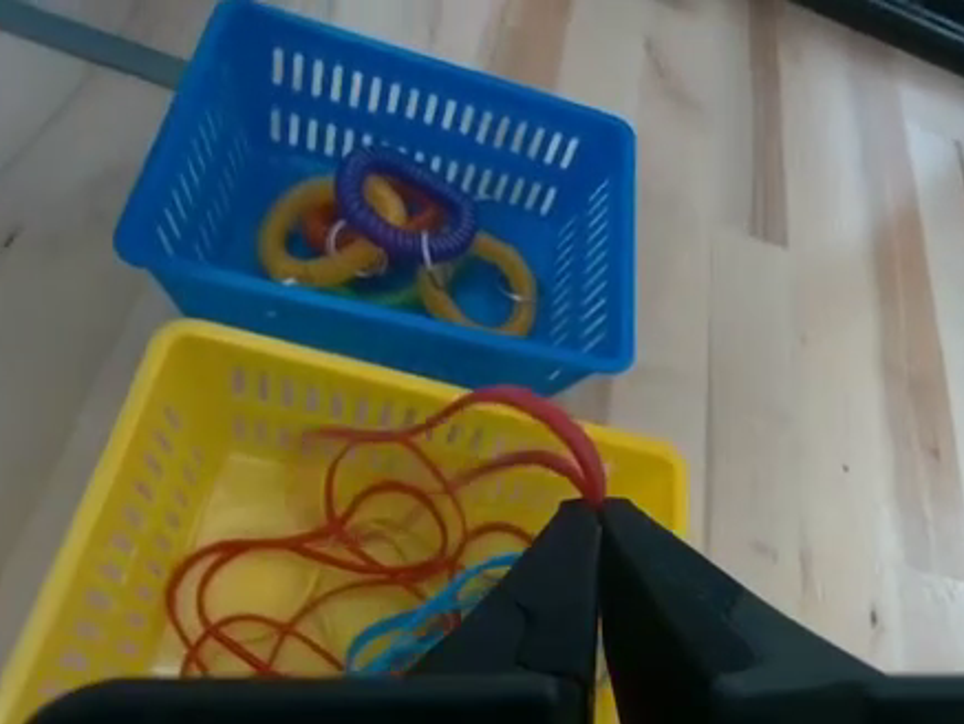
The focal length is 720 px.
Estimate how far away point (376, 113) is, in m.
0.272
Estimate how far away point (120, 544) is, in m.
0.174
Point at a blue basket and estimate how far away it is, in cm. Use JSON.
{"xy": [298, 91], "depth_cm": 26.5}
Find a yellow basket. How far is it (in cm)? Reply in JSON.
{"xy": [234, 389], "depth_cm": 20.3}
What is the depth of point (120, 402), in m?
0.229
